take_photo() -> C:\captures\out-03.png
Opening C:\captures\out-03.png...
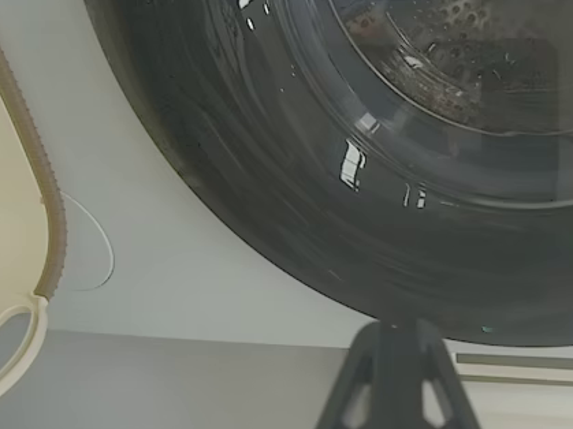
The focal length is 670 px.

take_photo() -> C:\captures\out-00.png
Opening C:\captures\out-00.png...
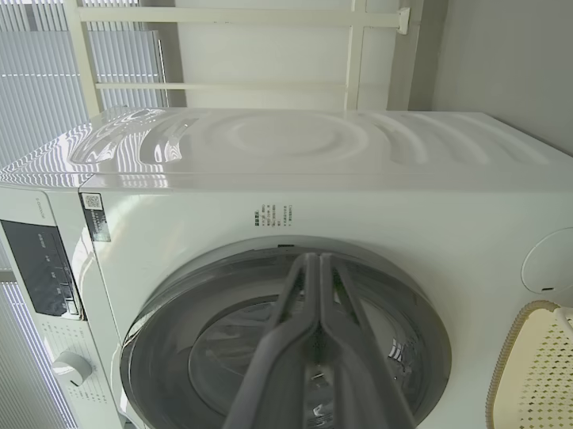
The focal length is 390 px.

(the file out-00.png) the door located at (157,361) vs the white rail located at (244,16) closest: door
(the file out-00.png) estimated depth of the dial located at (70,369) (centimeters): 56.2
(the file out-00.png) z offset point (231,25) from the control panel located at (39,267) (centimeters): 55.7
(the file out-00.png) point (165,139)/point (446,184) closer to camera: point (446,184)
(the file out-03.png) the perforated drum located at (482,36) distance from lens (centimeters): 37.8
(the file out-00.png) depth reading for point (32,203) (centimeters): 44.9
